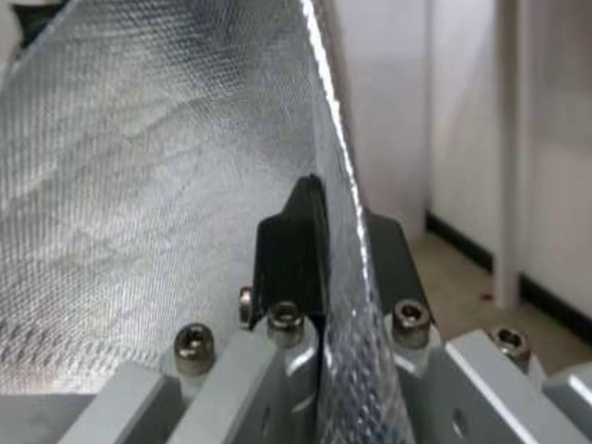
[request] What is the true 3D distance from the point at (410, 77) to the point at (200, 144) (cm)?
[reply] around 142.3 centimeters
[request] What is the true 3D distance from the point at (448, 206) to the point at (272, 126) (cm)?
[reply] around 145.7 centimeters
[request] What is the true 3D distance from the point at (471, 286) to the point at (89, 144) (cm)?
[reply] around 129.3 centimeters
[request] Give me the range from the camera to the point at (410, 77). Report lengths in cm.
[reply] around 150.1 centimeters
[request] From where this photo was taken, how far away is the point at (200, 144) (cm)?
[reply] around 17.9 centimeters
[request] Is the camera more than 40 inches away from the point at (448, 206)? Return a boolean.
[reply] true
